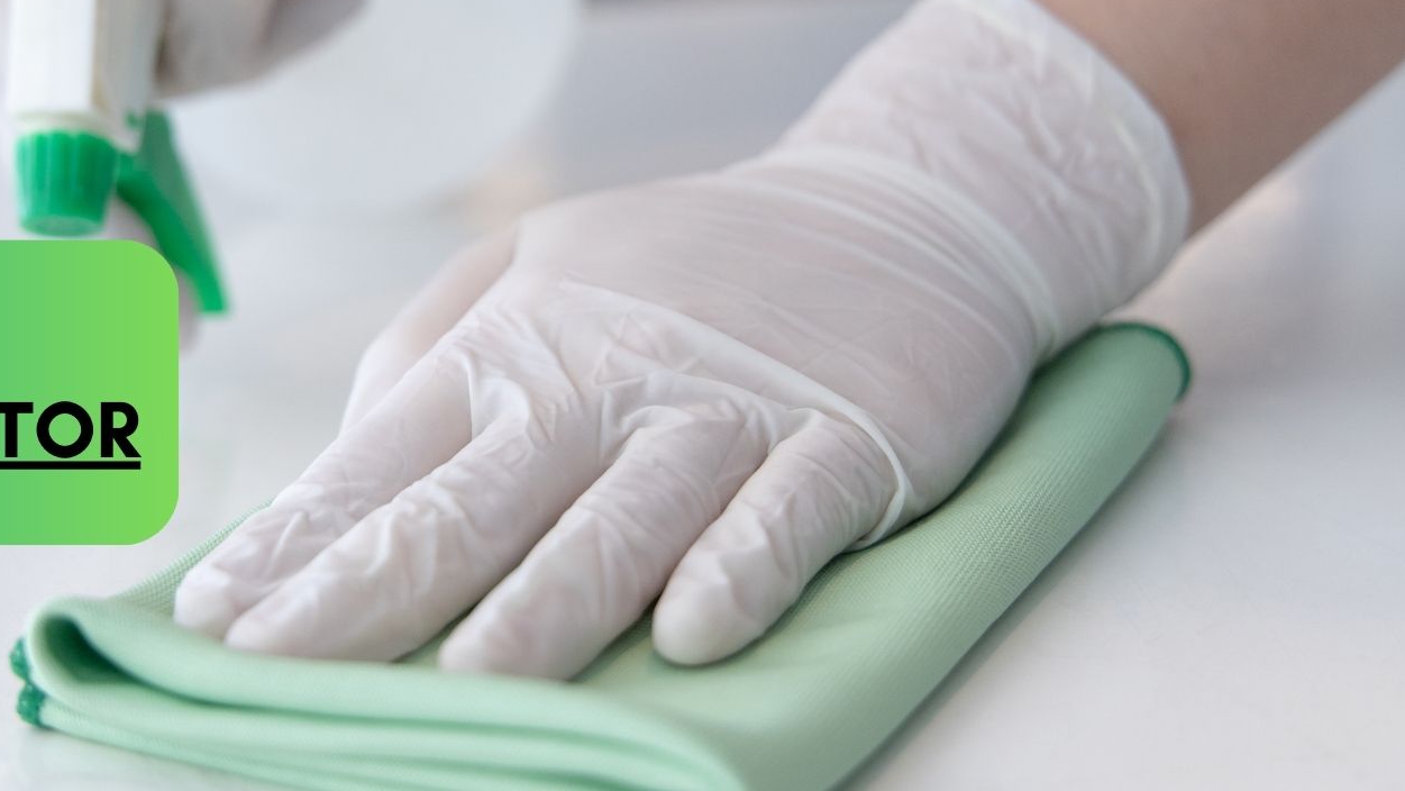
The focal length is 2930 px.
### What's nearer the camera in this picture, the folded cloth at (626,688) or the white latex glove at (721,366)? Reply in plain English.
Should be the folded cloth.

### How wide is the white latex glove at (721,366), for grasping purposes in inches? Reply in plain English.
Looks like 3.4 inches.

